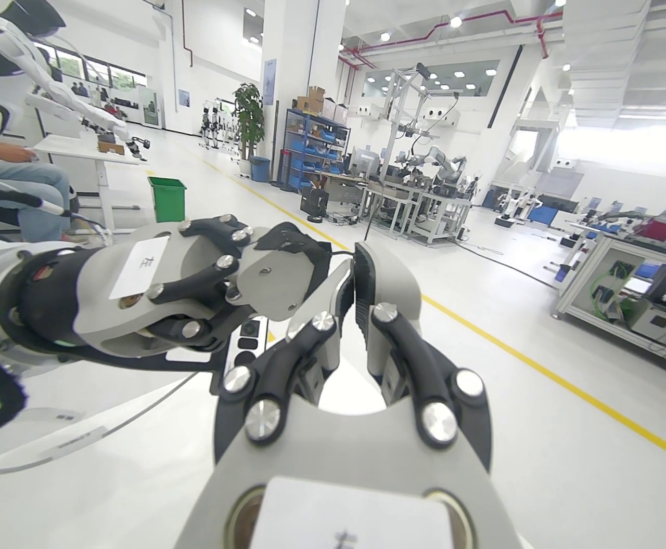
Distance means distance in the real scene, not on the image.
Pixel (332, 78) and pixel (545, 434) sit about 627 cm from each other.
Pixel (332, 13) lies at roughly 454 cm from the camera.
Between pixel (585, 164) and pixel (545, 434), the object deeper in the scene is pixel (585, 164).
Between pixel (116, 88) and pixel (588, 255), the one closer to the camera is pixel (588, 255).
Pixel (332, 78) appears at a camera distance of 500 cm.
